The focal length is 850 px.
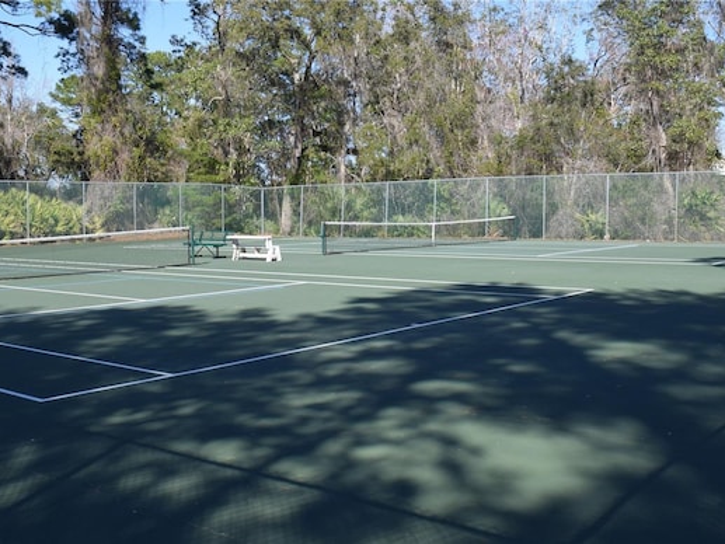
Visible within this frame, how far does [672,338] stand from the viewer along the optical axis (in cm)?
920

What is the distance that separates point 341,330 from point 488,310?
257 centimetres

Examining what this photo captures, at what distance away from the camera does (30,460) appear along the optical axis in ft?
16.7

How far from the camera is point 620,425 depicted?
18.8ft

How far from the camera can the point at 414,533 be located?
391 cm

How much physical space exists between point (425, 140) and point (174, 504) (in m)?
35.9

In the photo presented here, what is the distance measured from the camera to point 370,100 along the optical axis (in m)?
41.6

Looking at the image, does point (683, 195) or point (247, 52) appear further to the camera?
point (247, 52)

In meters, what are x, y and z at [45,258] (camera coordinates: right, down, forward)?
(-9.19, -0.39, 24.47)

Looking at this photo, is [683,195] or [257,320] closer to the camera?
[257,320]

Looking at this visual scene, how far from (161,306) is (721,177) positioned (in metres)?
22.8

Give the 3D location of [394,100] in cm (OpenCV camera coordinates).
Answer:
(153, -818, 4047)

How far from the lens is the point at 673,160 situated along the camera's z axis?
118 feet

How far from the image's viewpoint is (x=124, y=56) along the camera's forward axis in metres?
40.4

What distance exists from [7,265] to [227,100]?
847 inches

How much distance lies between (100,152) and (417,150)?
14199 millimetres

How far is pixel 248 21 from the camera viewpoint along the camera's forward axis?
1568 inches

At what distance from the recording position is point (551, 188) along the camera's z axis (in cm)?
3257

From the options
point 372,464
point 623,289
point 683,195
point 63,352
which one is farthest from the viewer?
point 683,195

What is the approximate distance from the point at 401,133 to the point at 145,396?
34336 mm

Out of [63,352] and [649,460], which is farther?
[63,352]

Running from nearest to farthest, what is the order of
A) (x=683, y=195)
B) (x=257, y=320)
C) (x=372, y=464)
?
(x=372, y=464) < (x=257, y=320) < (x=683, y=195)

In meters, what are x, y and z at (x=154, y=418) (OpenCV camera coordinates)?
(-1.48, 1.05, 6.04)
